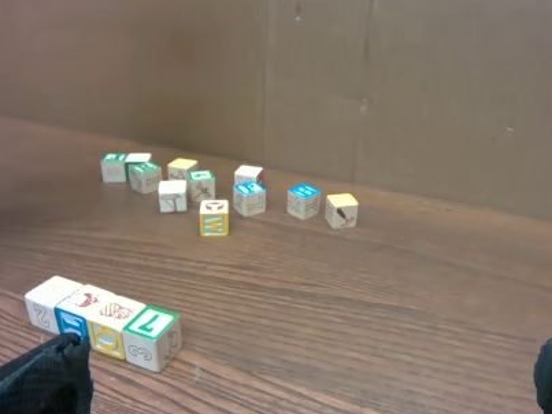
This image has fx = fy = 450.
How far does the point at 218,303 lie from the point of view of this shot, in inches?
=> 15.8
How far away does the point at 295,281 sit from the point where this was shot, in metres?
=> 0.431
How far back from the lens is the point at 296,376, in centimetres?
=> 33.0
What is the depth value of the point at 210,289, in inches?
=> 16.5
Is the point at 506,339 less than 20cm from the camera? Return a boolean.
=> false
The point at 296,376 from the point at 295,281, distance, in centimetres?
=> 11.4
